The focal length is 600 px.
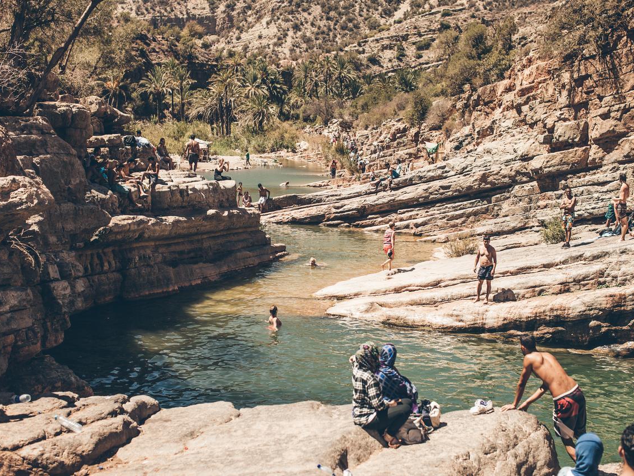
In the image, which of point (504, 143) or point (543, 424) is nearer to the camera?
point (543, 424)

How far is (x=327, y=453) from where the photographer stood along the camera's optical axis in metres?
7.41

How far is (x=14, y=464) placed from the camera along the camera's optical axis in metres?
7.72

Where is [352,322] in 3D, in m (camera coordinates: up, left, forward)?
(-2.40, -1.00, 16.98)

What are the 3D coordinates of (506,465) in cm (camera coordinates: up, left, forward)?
(-289, -241, 756)

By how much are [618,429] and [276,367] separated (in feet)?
23.9

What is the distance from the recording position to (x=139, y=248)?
1998cm

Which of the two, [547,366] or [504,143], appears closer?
[547,366]

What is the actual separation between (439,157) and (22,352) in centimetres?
3622

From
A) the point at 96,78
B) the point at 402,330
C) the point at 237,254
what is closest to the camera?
the point at 402,330

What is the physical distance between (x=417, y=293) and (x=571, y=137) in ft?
45.3

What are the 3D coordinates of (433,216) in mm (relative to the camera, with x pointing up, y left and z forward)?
(1138, -6096, 31108)

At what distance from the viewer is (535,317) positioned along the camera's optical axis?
14985mm

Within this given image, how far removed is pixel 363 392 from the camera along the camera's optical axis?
7956 millimetres

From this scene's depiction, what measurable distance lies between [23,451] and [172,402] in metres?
4.57

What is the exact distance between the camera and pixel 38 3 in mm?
25012

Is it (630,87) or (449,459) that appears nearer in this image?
(449,459)

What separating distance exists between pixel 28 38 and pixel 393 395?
2566 cm

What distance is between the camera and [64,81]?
27.6 metres

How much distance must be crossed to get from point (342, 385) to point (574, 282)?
6886mm

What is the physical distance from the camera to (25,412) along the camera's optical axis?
9.44m

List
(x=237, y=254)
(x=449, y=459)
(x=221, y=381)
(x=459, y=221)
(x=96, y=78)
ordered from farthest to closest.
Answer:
(x=96, y=78)
(x=459, y=221)
(x=237, y=254)
(x=221, y=381)
(x=449, y=459)

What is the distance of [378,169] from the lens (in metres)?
49.3
